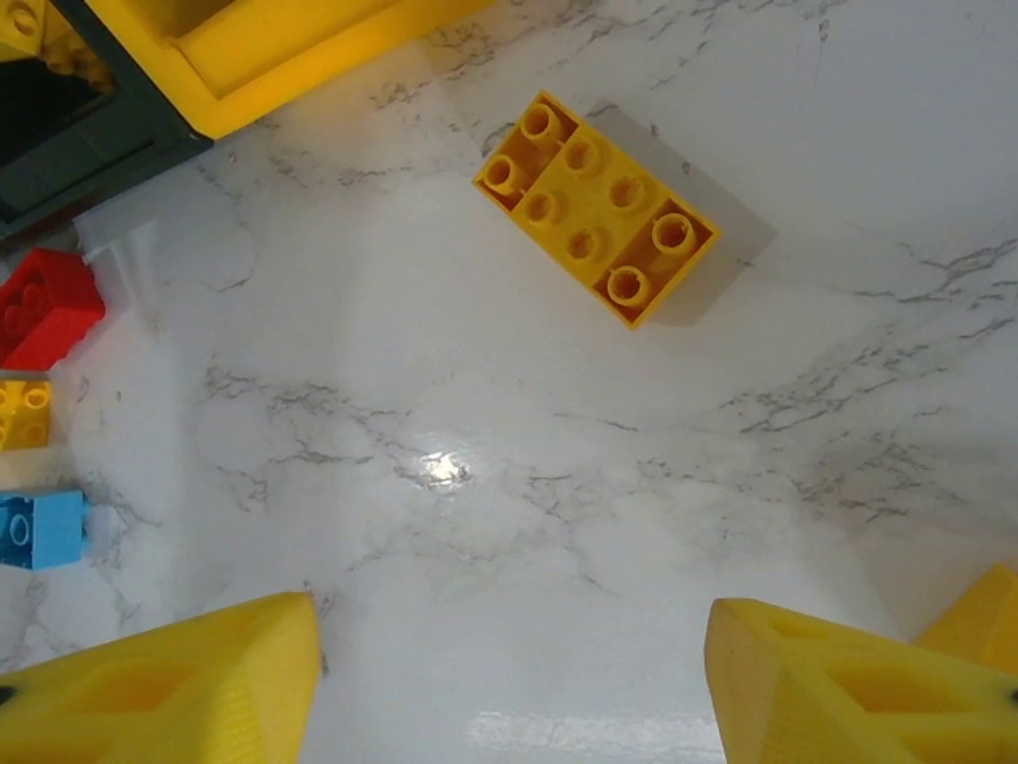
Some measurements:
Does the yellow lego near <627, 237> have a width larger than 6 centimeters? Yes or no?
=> no
